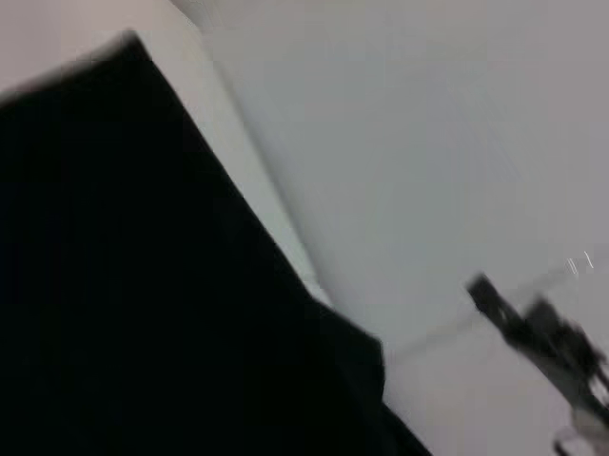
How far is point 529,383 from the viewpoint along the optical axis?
0.802 meters

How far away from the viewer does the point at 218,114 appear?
891 mm

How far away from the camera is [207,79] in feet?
3.076

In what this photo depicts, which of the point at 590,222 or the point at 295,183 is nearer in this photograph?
the point at 590,222

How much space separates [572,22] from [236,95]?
54.8 cm

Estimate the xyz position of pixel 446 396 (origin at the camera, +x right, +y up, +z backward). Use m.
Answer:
(0.214, -0.240, -0.842)

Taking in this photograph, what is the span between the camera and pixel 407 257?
0.900 meters

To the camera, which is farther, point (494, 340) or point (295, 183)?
point (295, 183)

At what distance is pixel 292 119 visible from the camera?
3.336 feet

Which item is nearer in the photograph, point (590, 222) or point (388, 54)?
point (590, 222)

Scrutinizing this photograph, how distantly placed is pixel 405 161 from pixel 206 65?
36.9 cm

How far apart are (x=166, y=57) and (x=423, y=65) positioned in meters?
0.411

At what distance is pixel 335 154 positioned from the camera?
978 millimetres

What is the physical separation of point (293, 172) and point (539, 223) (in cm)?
40.0

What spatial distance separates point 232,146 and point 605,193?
0.530m

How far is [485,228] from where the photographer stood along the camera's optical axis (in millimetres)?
863

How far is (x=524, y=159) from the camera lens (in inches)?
33.81

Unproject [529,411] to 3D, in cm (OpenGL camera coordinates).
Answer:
(31.4, -24.7, -79.6)

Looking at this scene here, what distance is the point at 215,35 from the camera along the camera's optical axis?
42.72 inches

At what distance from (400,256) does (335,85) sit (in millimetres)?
320

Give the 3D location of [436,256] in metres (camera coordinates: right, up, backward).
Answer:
(0.209, -0.040, -0.883)
